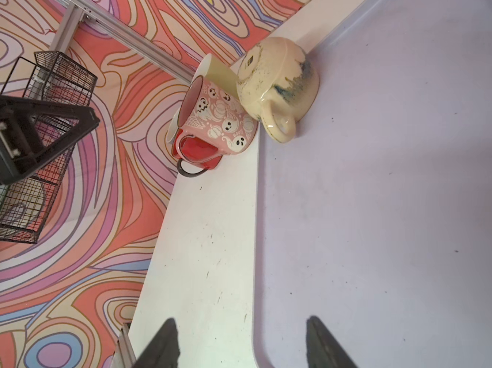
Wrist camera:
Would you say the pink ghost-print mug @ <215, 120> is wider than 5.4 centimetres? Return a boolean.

true

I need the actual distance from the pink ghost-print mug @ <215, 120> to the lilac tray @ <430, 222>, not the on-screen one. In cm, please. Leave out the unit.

30.3

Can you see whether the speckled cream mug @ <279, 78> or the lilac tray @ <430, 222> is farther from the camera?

speckled cream mug

